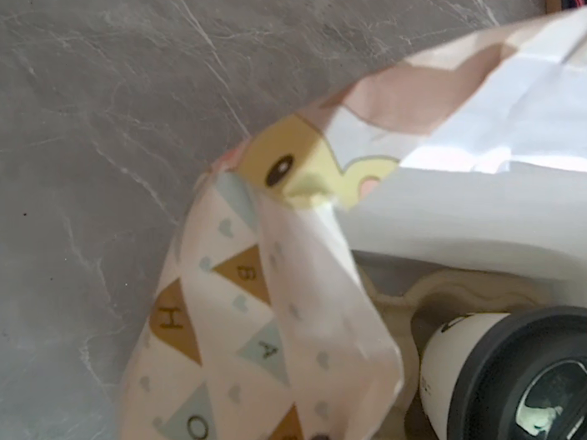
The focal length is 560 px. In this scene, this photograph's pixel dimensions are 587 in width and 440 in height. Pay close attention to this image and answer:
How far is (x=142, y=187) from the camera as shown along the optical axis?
329mm

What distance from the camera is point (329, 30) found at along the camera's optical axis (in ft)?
1.220

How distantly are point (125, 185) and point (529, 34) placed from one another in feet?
0.915

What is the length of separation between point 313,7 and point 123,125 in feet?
0.481

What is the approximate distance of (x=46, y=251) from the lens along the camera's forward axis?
31.3 centimetres

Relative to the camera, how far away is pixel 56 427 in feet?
0.982

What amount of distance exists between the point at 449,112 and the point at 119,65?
0.294 m

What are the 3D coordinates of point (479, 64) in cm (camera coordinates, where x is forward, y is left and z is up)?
(8.4, -2.9, 2.3)

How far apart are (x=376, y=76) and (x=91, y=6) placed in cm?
30.8

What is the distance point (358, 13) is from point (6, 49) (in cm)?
22.1

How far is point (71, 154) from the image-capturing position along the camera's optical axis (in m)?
0.325

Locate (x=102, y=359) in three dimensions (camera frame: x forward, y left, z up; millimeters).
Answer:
(308, 96, -65)

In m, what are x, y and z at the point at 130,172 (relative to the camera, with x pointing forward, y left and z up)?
(0.329, 0.092, 0.027)

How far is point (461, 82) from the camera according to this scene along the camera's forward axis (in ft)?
0.278

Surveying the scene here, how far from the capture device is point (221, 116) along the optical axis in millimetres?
346

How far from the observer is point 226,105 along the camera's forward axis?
348 millimetres

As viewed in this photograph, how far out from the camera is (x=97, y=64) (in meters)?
0.338
